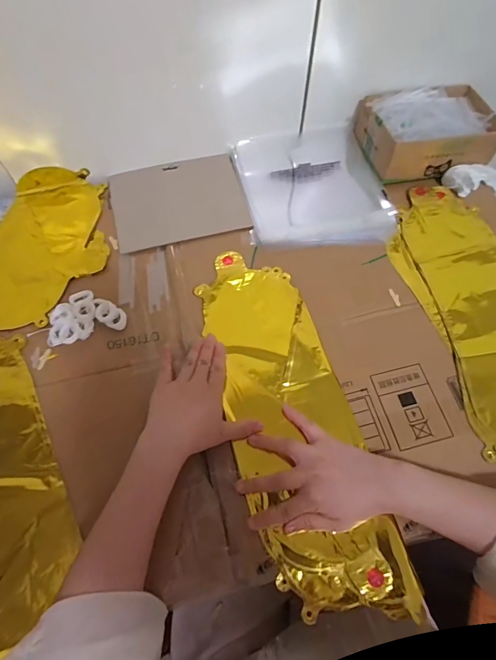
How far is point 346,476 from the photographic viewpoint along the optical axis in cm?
37.0

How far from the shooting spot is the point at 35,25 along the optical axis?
0.445 metres

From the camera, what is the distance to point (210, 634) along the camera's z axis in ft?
1.540

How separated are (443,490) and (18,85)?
687mm

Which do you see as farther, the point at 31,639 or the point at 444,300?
the point at 444,300

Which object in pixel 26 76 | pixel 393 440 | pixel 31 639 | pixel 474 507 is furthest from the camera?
pixel 26 76

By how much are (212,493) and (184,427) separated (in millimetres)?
84

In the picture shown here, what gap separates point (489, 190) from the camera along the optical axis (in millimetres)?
588

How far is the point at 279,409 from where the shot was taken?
432 mm

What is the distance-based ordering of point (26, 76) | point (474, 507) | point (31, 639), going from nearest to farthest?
point (31, 639) → point (474, 507) → point (26, 76)

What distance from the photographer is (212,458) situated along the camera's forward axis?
413 millimetres

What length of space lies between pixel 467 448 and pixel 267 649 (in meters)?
0.303

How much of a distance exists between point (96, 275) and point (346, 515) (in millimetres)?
425

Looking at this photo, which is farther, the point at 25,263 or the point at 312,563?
the point at 25,263

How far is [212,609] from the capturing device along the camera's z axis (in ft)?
1.576

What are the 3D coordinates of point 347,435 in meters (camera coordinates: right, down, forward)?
(0.112, 0.120, 0.423)

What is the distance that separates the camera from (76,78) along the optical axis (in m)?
0.500

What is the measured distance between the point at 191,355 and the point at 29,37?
43.0 centimetres

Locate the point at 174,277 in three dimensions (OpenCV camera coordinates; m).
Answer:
(-0.100, -0.072, 0.512)

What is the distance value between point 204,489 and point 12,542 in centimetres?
19.5

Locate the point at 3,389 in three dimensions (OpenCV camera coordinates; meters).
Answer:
(-0.285, 0.070, 0.435)

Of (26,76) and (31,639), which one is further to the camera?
(26,76)

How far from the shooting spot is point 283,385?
447mm
